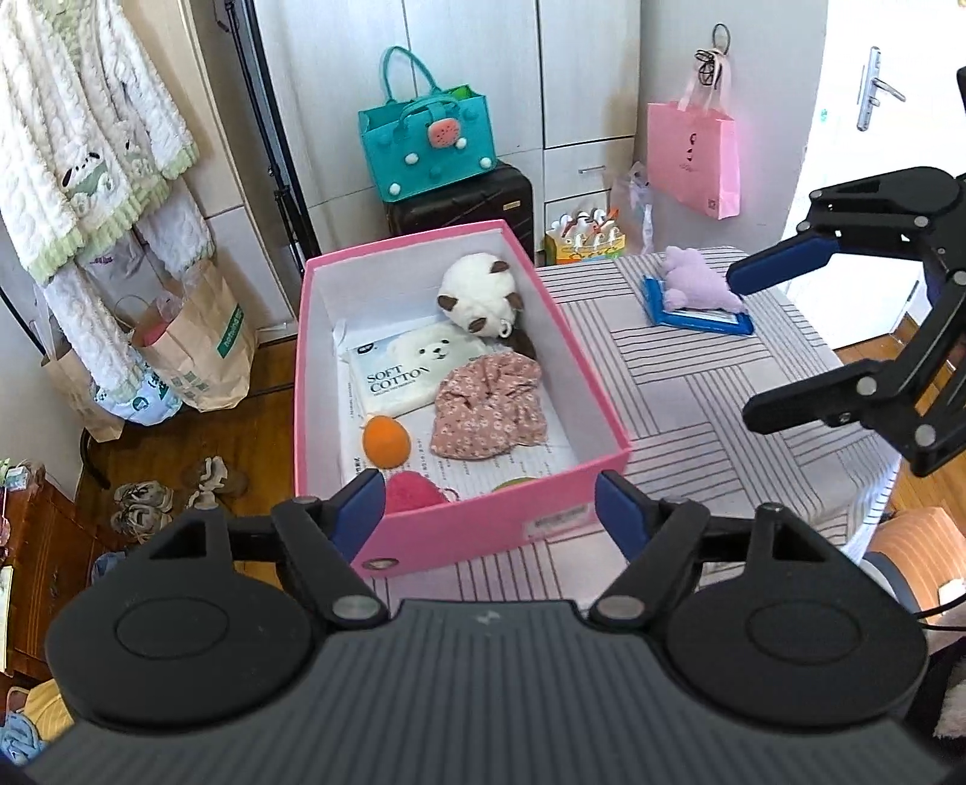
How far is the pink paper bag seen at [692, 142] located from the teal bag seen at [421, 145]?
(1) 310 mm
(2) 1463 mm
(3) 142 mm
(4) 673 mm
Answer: 4
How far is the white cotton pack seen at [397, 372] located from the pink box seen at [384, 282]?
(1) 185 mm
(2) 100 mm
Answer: 2
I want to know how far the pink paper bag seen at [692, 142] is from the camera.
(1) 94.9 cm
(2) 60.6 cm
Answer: 1
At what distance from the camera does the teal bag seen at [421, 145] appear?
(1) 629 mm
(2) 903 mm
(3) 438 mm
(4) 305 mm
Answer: 2
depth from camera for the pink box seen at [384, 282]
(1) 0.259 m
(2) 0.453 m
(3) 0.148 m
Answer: 2
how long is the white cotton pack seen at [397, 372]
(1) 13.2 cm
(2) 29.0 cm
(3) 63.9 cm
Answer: 1
